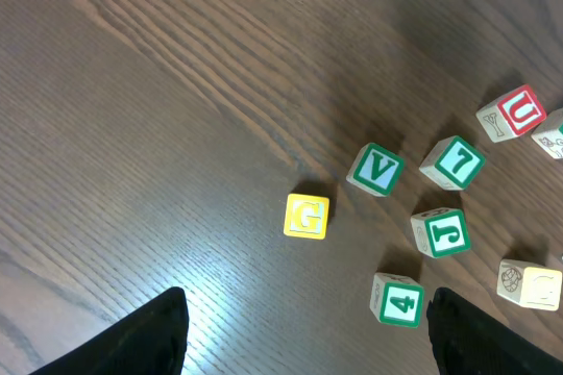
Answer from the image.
Input: With scissors working up from the picture's bottom, which of the green-lettered cube seen at column 397, row 295 or the yellow block seen at column 307, row 214 do they reach first?
Output: the green-lettered cube
Input: Which side of the yellow block seen at column 307, row 214 needs a block so the green-lettered cube seen at column 397, row 295 can't slide sideways into it, right or left, from the camera's view?
Output: right
Input: If you traced a finger across the picture starting from its right side, would it hit the green-lettered cube seen at column 397, row 295 after the yellow block seen at column 307, row 214?
Output: no
